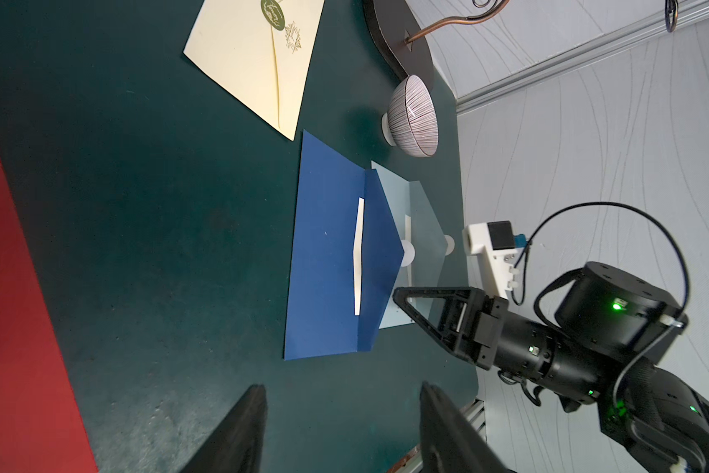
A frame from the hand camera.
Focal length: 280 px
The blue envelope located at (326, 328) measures 5 in across.
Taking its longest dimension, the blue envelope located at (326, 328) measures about 9 in.
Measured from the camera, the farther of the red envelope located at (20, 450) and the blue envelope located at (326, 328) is the blue envelope.
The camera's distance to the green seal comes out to 11 in.
